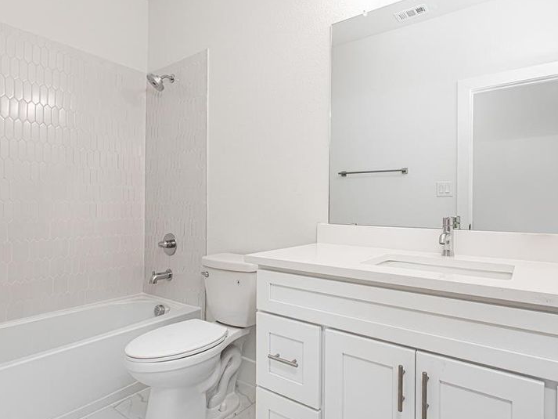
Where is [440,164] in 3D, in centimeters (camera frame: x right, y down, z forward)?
(64, -18, 135)

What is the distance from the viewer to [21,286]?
6.69 ft

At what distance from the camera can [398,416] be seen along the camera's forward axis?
0.91 metres

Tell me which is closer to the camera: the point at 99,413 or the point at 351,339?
the point at 351,339

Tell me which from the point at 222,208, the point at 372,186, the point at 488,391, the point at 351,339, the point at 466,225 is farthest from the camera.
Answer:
the point at 222,208

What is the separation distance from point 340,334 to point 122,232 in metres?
1.96

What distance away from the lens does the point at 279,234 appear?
6.04 feet

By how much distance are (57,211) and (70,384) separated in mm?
1013

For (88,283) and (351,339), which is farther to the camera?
(88,283)

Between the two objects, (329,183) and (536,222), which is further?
(329,183)

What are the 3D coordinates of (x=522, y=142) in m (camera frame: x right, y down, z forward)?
(0.85, -0.23, 1.17)

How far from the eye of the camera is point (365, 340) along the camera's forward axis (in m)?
0.98

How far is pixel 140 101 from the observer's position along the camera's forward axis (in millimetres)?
2613

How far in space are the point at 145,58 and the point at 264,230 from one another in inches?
66.8

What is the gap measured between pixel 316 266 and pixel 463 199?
2.19ft

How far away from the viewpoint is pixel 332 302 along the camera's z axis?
1051 millimetres

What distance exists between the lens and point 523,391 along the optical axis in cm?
73

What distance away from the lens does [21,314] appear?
2.03 m

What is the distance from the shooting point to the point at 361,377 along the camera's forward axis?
3.22 feet

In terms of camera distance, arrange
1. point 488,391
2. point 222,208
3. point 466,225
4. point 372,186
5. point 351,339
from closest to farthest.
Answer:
1. point 488,391
2. point 351,339
3. point 466,225
4. point 372,186
5. point 222,208

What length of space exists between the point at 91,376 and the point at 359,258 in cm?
146

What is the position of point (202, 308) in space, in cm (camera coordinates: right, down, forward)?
(-48, 63, 225)

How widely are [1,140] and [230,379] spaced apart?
178 cm
